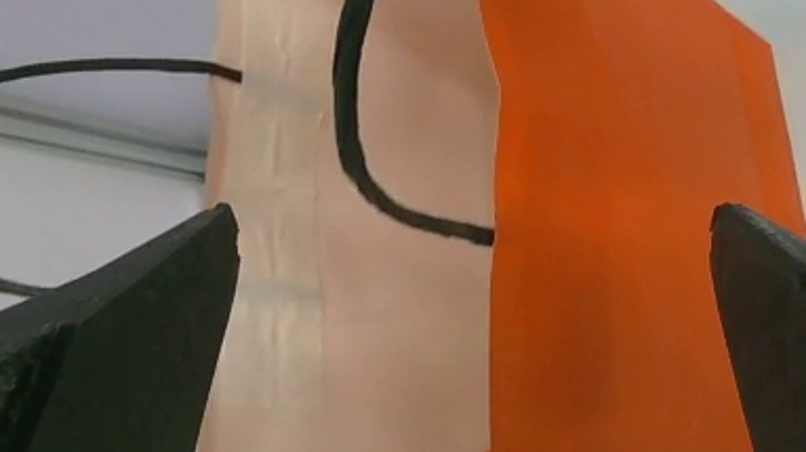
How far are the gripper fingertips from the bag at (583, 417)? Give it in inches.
3.3 inches.

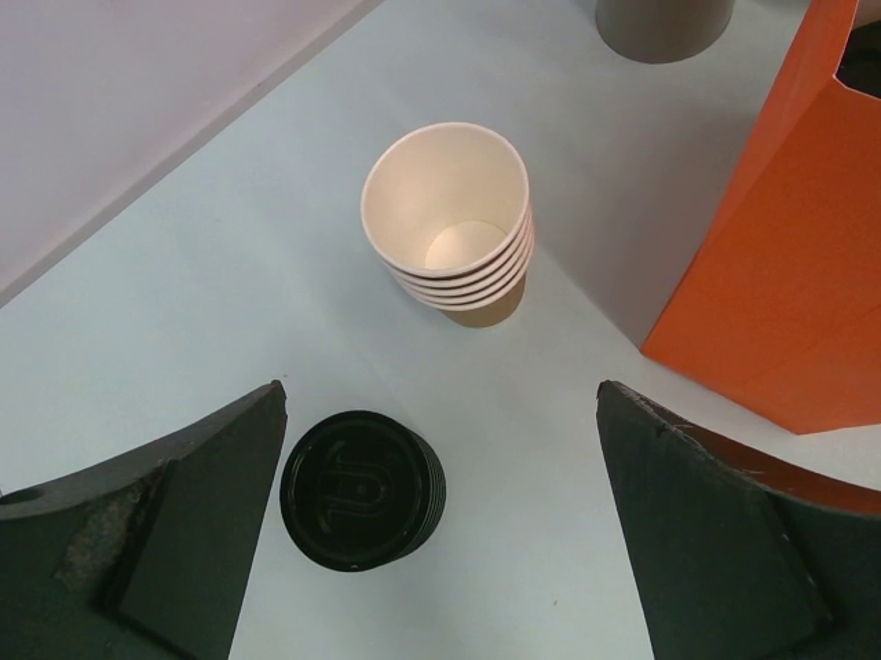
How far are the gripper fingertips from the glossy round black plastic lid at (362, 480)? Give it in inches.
7.5 inches.

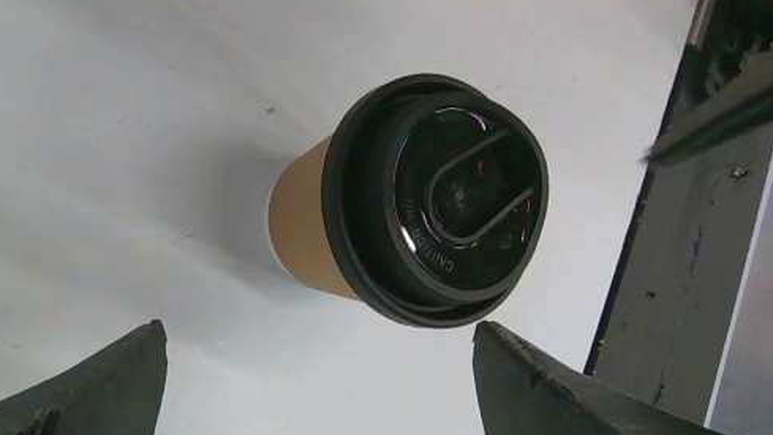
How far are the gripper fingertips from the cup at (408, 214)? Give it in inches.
2.4 inches.

